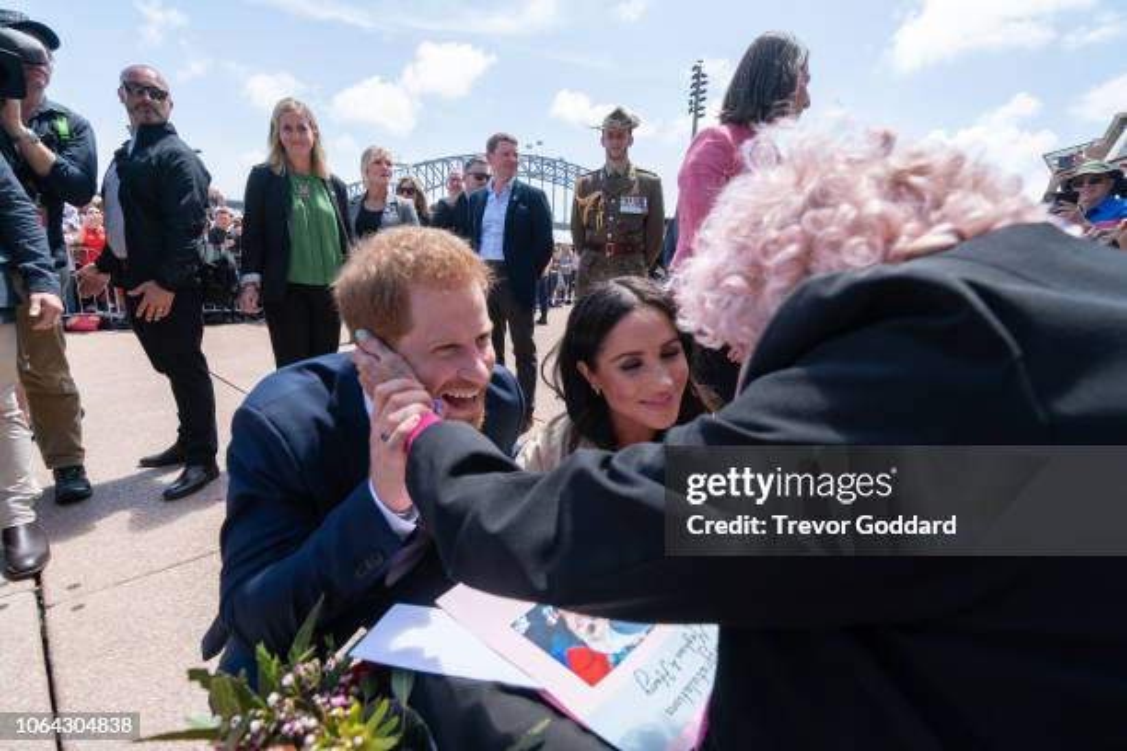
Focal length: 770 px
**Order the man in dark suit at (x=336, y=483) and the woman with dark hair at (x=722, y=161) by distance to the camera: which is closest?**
the man in dark suit

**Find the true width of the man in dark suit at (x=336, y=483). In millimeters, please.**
456 millimeters

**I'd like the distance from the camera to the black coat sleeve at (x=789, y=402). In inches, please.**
28.9 inches

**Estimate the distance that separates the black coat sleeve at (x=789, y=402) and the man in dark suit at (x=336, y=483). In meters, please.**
0.823 meters

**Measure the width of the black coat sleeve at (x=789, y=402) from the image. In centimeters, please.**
21.3 centimeters

